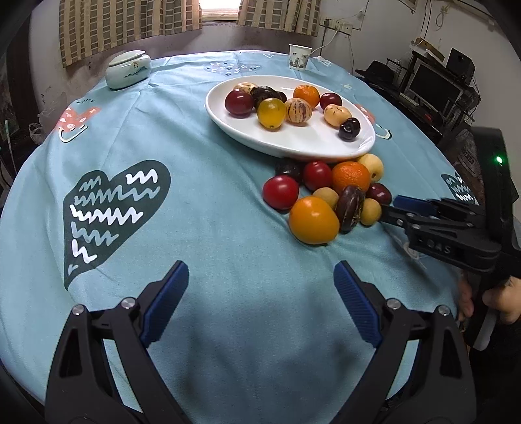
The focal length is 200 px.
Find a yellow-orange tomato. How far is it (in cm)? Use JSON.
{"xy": [313, 222], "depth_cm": 14.7}
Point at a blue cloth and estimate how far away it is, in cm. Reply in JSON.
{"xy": [261, 340], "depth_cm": 11.4}
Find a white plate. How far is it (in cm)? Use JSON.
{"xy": [315, 140], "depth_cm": 25.5}
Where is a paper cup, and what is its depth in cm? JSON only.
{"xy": [299, 53], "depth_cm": 46.6}
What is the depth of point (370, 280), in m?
0.147
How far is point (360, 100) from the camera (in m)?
0.403
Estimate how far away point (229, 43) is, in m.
0.870
